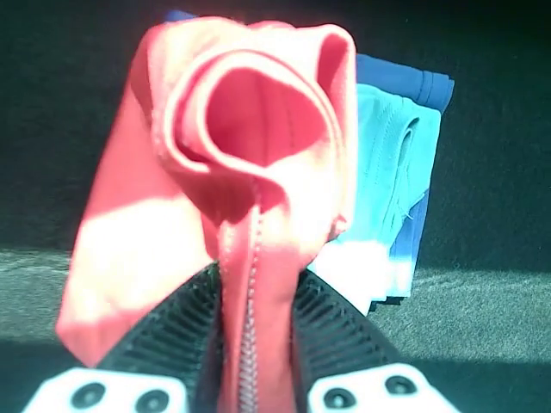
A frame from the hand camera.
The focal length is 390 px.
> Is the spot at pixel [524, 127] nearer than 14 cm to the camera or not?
no
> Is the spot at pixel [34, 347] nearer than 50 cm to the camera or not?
yes
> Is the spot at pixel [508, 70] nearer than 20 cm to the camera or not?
no
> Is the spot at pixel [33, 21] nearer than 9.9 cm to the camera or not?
no
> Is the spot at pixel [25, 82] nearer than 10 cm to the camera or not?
no
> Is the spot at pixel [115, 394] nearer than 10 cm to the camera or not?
yes
